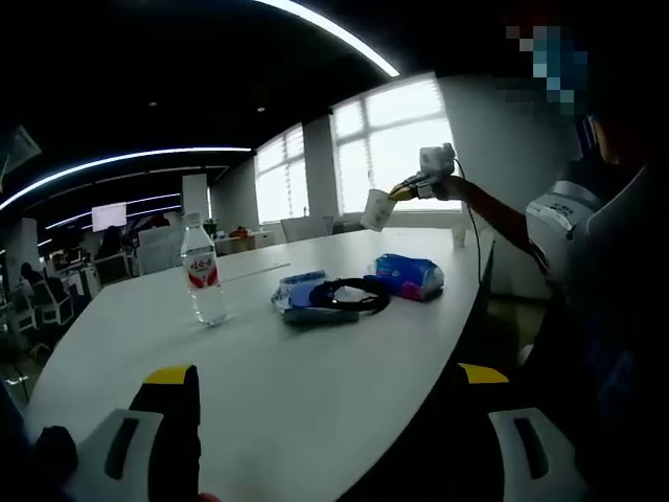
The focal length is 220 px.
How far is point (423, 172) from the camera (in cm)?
47.3
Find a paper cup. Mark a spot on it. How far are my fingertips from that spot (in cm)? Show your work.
Where the fingertips would meet: pixel (329, 347), depth ≈ 12.4 cm
Paper cup: pixel (379, 206), depth ≈ 47.9 cm
Forward = object depth - fingertip depth = 47.9 - 12.4 = 35.5 cm
Right of the fingertips ≈ 10.7 cm
Down from the fingertips ≈ -17.6 cm
Straight-line distance = √(forward² + right² + down²) = √(35.5² + 10.7² + (-17.6)²) = 41.0 cm
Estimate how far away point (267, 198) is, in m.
4.489
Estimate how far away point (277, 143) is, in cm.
397.4
